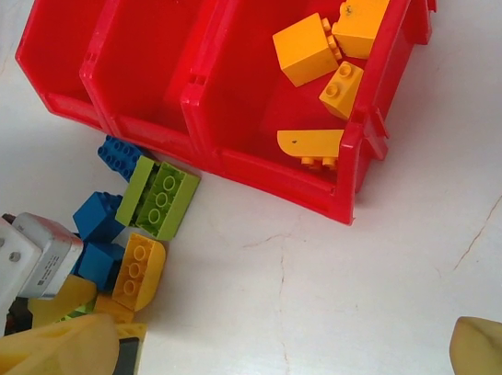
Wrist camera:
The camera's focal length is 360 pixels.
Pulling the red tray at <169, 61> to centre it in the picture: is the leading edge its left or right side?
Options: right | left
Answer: right
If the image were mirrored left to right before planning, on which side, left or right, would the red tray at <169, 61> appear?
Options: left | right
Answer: right
